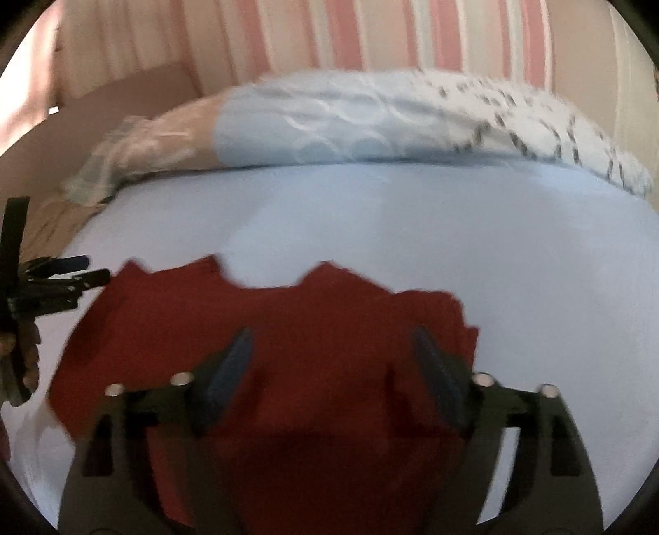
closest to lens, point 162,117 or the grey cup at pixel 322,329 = grey cup not found
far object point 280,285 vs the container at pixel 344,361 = not visible
